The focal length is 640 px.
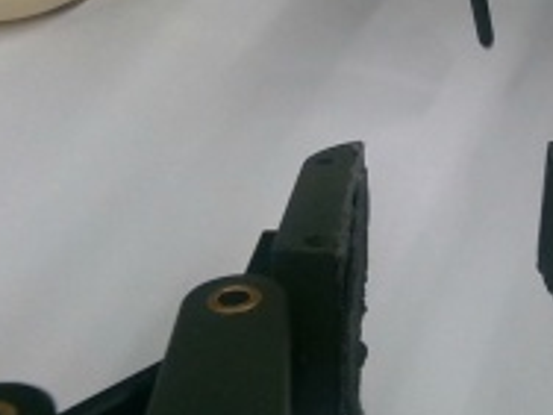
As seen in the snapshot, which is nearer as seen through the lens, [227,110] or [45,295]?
[45,295]

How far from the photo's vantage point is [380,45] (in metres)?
0.267

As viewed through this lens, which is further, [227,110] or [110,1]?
[110,1]

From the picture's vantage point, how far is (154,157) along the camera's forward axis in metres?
0.237

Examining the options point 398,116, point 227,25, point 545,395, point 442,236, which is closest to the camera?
point 545,395

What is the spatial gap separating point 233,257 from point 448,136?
9.5cm

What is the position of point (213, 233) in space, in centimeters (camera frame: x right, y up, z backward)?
(-2.0, -0.8, -22.1)

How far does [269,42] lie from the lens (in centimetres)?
26.6

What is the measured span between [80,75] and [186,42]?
0.136 ft

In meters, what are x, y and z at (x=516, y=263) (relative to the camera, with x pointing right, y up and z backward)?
(0.083, -0.020, -0.214)

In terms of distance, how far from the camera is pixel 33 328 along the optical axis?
0.205 meters

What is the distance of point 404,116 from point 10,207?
141mm

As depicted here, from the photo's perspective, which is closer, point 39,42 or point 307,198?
point 307,198

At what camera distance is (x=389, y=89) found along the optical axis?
0.834 feet

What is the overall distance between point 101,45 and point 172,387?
225 mm

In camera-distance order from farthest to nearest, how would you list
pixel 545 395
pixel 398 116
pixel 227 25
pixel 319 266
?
pixel 227 25 → pixel 398 116 → pixel 545 395 → pixel 319 266

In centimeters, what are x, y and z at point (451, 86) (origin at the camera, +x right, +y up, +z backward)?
(7.3, 5.0, -25.6)

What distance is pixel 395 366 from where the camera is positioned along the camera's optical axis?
19.7 cm

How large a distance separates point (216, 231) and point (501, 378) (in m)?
0.104

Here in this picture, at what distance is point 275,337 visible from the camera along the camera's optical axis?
67 mm

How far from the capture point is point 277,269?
0.077 metres

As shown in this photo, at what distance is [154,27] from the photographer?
26.9 cm

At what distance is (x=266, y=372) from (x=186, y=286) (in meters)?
0.151
